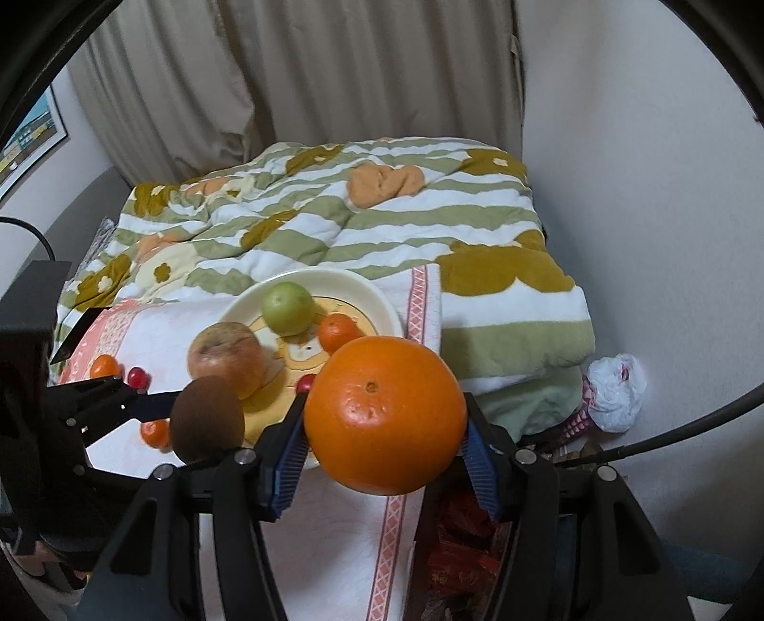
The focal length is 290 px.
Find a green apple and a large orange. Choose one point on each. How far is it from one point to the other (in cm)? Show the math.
Green apple: at (287, 303), depth ~ 25.1 cm
Large orange: at (386, 408), depth ~ 8.1 cm
Gap across the image ~ 9.6 cm
Depth gap = 25.1 - 8.1 = 17.0 cm
Straight-line distance = sqrt(gap across the image**2 + depth gap**2) = sqrt(9.6**2 + 17.0**2) = 19.5 cm
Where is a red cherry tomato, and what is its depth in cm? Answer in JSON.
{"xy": [155, 432], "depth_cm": 21.5}
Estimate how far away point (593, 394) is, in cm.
46.0
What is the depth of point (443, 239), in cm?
57.7
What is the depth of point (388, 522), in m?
0.173
